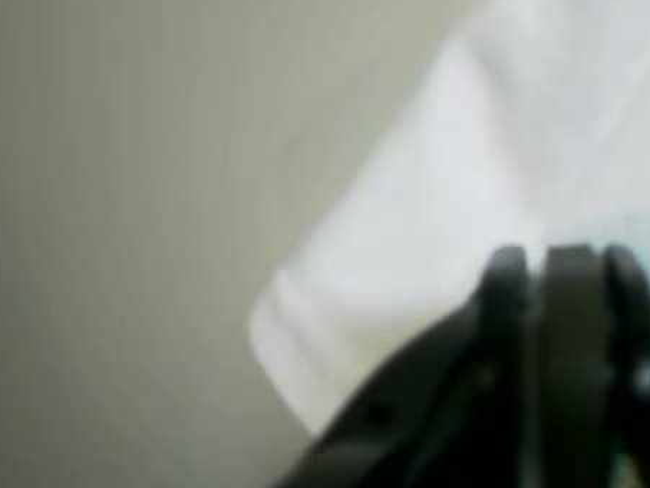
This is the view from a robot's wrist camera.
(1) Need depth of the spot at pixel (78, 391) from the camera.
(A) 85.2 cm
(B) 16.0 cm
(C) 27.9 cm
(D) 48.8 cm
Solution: C
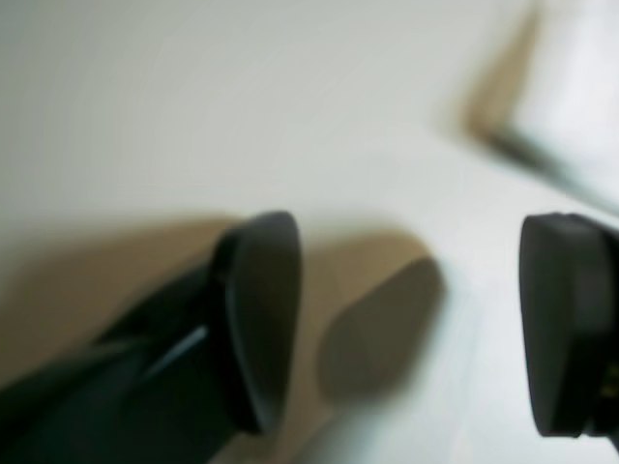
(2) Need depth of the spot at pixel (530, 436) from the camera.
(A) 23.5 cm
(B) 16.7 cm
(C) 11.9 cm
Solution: C
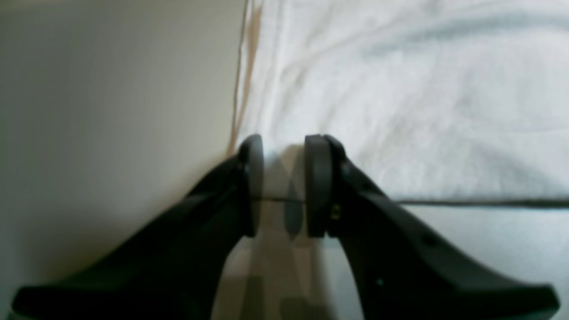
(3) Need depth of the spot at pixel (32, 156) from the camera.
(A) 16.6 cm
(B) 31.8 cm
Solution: A
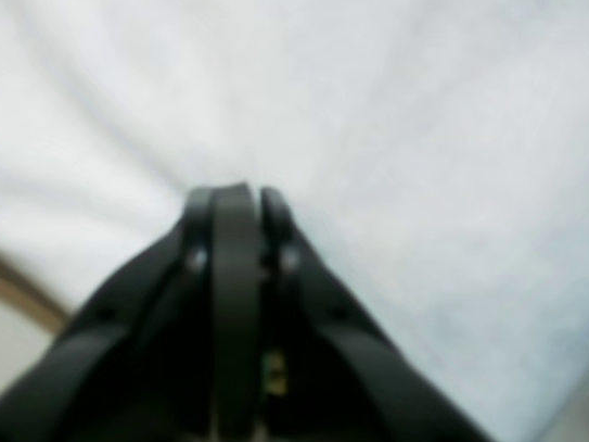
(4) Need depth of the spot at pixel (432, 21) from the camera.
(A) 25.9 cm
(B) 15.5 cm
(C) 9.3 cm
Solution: B
